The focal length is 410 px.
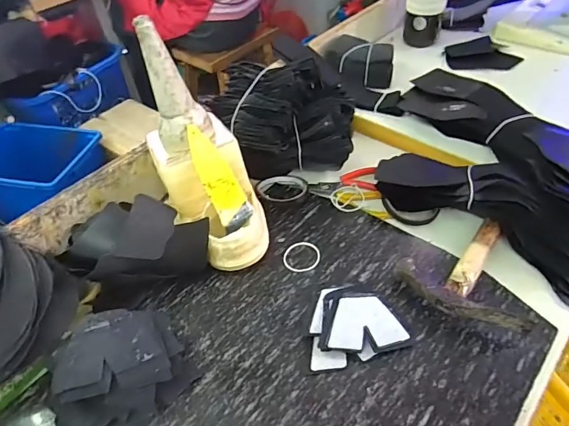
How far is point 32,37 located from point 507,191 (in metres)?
1.445

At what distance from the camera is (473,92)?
651 millimetres

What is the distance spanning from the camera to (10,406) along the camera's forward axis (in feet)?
1.400

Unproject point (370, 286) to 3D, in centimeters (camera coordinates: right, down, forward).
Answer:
(10.1, 8.7, 48.7)

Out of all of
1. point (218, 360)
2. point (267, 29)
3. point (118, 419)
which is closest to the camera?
point (118, 419)

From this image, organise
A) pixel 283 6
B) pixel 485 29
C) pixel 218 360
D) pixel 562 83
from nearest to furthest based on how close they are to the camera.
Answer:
pixel 218 360 → pixel 562 83 → pixel 485 29 → pixel 283 6

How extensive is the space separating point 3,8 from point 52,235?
1.117 meters

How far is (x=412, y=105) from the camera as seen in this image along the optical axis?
0.699m

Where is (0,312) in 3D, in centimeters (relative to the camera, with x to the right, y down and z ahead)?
(-28.3, 9.9, 41.2)

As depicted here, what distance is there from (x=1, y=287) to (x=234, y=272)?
246 mm

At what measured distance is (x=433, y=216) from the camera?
57.0cm

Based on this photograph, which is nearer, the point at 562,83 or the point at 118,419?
the point at 118,419

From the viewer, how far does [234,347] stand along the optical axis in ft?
1.478

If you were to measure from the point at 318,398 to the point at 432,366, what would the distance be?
0.392 feet

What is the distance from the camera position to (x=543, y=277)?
0.487 metres

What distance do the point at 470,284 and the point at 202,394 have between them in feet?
1.005

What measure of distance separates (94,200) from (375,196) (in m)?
0.387

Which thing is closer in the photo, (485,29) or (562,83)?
(562,83)

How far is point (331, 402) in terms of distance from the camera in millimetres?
402

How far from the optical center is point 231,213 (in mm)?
510

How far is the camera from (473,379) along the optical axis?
40.4 cm

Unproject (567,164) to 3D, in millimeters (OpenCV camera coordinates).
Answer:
(364, -63, 532)

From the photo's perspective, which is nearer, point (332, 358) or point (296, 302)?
point (332, 358)
